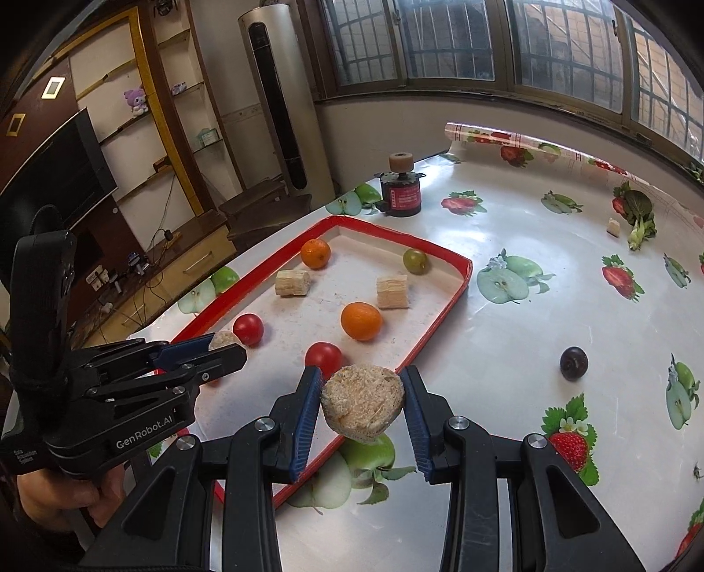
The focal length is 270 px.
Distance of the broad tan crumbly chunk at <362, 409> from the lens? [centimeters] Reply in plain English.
9.9 centimeters from the camera.

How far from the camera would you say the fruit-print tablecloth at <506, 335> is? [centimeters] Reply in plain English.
Its depth is about 21.8 centimeters.

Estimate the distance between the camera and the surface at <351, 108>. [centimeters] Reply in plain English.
Close to 149.7 centimeters.

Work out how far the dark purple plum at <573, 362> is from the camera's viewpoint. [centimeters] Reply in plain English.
The dark purple plum at <573, 362> sits about 16.5 centimeters away.

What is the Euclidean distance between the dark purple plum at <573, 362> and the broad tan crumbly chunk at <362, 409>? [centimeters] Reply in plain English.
Best guess: 18.4 centimeters.

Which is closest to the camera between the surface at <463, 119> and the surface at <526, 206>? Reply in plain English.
That's the surface at <526, 206>.

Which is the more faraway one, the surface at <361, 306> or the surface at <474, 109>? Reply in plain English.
I think the surface at <474, 109>.

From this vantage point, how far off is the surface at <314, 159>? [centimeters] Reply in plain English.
Approximately 176.3 centimeters.

